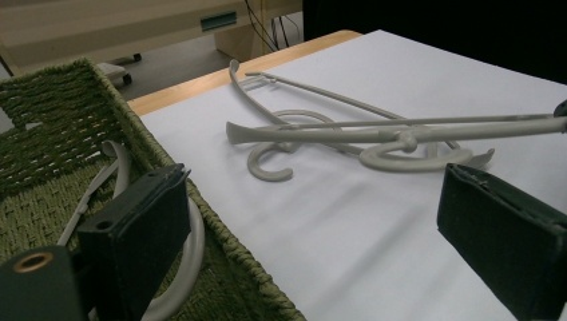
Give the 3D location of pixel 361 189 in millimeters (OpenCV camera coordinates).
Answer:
(86, 32, 314)

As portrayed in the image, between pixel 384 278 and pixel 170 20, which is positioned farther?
pixel 170 20

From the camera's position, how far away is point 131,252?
65mm

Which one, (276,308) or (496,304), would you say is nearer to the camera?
(276,308)

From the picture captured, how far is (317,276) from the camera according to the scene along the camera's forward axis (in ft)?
0.79

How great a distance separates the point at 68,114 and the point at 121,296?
0.32 m

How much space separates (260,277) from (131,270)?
56 mm

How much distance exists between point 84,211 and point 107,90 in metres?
0.12

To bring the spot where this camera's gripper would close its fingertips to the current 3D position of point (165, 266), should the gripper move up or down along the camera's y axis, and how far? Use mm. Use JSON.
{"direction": "down", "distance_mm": 24}

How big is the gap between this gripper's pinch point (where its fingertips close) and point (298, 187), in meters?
0.20

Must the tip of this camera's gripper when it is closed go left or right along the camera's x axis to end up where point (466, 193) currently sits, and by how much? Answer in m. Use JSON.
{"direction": "right", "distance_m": 0.041}

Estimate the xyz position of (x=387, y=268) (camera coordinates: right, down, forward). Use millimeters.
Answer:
(89, 93, 246)

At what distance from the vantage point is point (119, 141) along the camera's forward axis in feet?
1.14

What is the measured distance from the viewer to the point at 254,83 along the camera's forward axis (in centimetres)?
48.5

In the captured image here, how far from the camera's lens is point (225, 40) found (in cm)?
201.6

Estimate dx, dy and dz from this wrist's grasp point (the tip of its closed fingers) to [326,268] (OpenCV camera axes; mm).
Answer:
(27, 86, 134)

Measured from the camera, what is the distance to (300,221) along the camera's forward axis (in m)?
0.28

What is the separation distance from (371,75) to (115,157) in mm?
426

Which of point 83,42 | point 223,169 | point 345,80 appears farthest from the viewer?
point 83,42

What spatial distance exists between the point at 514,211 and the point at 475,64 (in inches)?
24.28

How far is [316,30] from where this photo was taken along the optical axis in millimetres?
1442

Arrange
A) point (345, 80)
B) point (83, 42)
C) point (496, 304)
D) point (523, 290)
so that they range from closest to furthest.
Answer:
point (523, 290), point (496, 304), point (345, 80), point (83, 42)

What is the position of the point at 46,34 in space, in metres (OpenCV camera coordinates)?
(-0.893, -0.473, 1.084)

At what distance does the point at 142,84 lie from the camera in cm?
171.6

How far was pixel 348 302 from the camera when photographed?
0.22 meters

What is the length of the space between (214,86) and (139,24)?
1.03 m
